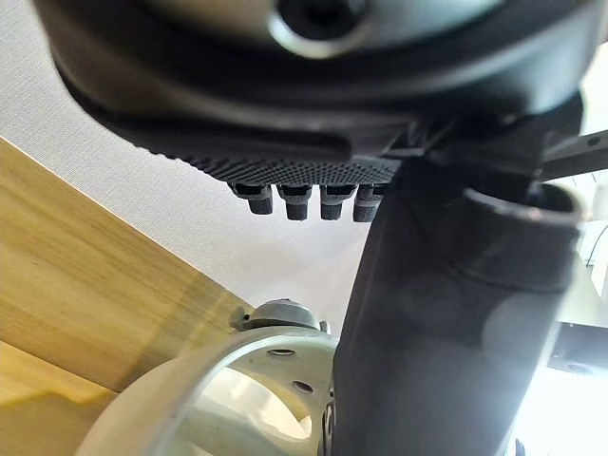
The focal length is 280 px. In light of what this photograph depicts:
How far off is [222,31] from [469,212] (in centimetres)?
5.1

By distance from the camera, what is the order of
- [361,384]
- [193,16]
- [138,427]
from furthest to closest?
1. [138,427]
2. [361,384]
3. [193,16]

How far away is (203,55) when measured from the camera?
4.3 cm

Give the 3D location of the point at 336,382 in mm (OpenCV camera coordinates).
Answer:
(6, 36, 74)

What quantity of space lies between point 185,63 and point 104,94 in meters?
0.017

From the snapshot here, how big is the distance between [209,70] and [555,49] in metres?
0.051

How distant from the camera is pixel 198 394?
0.381ft

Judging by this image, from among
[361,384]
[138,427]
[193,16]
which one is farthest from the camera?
[138,427]

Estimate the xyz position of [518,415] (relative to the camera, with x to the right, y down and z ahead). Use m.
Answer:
(0.044, 0.038, 0.061)

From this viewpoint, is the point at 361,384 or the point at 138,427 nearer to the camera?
the point at 361,384

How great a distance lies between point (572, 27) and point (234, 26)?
0.045m

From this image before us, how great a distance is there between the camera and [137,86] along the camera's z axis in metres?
0.046

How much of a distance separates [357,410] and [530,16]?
0.078m

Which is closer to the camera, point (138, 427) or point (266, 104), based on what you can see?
point (266, 104)

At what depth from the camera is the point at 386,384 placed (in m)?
0.061

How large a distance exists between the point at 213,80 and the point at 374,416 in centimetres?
7.4

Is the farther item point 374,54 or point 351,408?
point 351,408

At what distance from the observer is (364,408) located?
0.065 meters

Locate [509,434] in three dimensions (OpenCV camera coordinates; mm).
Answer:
(43, 43, 63)

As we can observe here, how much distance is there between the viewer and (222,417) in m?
0.167

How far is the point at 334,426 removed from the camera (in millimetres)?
75

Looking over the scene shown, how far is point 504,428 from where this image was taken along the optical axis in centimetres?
6.0

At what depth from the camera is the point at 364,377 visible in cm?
6.4
